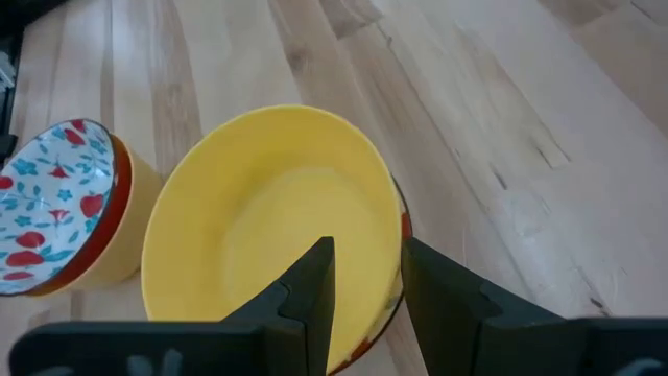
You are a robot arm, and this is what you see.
Input: how far to the yellow bowl located at (282, 183) from the fingertips
Use centimetres.
Output: about 8.1 cm
Input: Is the top floral bowl located at (56, 177) further left than the gripper is?
Output: yes
Input: Question for the scene: gripper goes 7.4 cm ahead in its facing direction — is the top floral bowl located at (56, 177) still beyond it?
Output: yes
